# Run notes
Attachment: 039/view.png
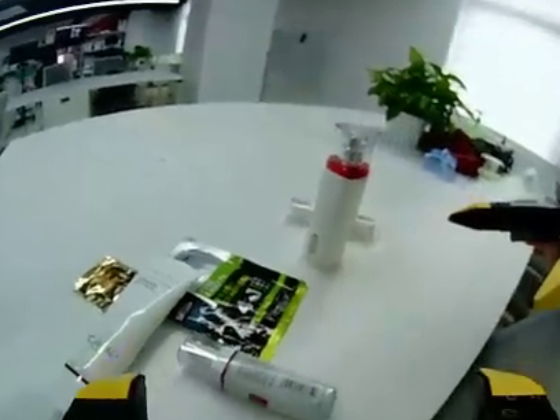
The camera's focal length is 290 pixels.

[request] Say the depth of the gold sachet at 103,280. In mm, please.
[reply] 268 mm
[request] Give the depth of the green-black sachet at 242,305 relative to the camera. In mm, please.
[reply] 268 mm
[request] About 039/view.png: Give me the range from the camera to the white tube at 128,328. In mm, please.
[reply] 197 mm
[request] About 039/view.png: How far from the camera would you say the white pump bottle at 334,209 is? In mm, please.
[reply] 297 mm
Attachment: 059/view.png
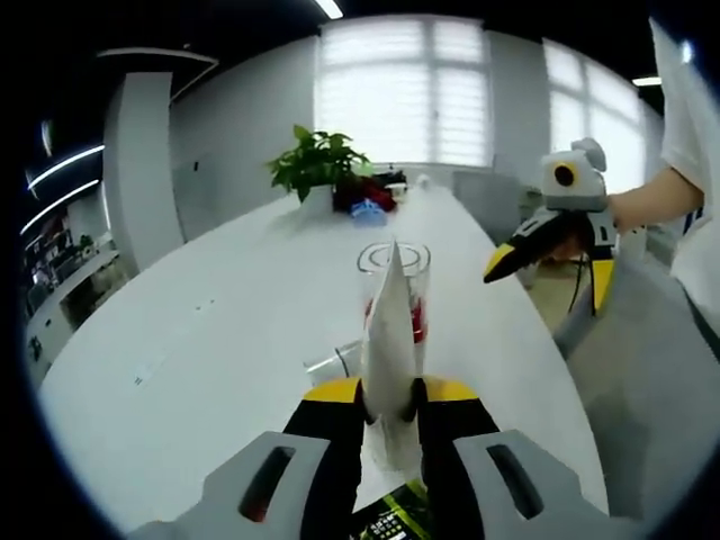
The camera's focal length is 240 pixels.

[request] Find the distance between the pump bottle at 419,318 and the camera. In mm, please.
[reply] 139 mm
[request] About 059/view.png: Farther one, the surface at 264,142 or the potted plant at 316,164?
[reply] the surface at 264,142
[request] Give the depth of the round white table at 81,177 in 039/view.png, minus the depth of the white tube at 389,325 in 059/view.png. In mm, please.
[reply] 378 mm
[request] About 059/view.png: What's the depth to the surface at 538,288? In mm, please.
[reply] 1621 mm
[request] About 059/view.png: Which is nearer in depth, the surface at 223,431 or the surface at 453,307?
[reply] the surface at 223,431
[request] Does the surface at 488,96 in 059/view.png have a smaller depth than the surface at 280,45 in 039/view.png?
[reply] yes
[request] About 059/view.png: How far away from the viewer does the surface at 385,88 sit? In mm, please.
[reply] 1674 mm
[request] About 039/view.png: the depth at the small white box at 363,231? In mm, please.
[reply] 397 mm
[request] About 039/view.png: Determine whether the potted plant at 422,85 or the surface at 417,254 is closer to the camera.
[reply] the surface at 417,254
